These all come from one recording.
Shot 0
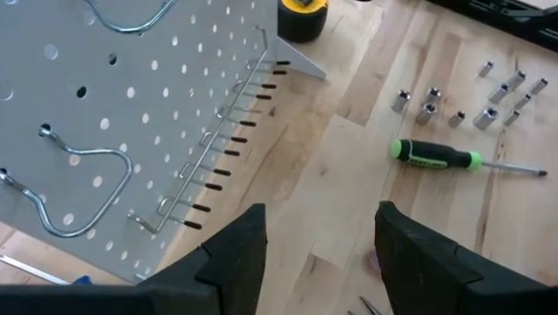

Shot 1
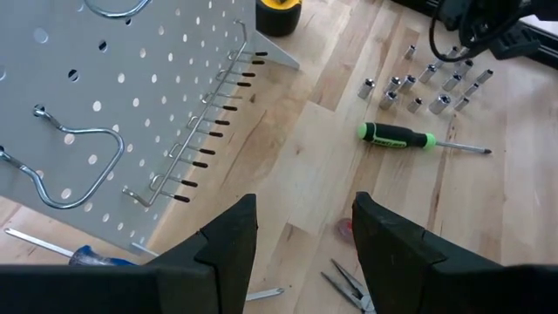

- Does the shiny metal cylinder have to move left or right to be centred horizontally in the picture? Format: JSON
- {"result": "left"}
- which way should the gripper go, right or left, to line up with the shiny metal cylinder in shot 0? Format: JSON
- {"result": "right"}
